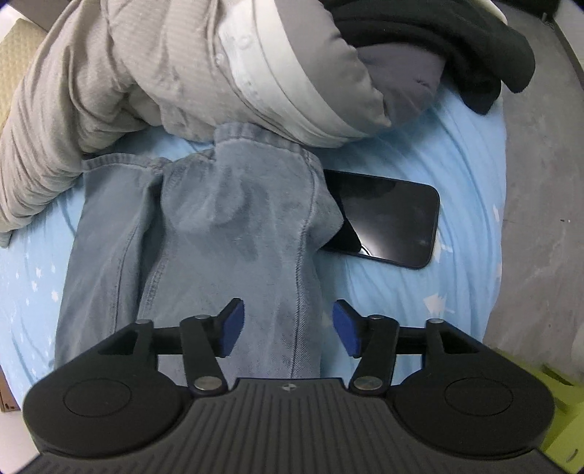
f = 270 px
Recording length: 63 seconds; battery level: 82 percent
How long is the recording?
The recording is 63 seconds long.
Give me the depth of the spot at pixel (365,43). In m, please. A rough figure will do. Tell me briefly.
The camera is 0.18 m from the spot at pixel (365,43).
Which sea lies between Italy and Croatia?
The Adriatic Sea lies between Italy and Croatia.
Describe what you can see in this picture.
A bed with a light blue patterned sheet holds a puffy grey padded item, a piece of blue-grey cloth and some dark fabric. A flat black phone lies partly under the cloth. Two black gripper fingers reach in from the bottom edge.
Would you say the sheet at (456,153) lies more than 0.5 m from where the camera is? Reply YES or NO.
NO.
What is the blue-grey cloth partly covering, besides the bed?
The blue-grey cloth is partly covering a black phone.
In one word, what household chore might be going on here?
Tidying
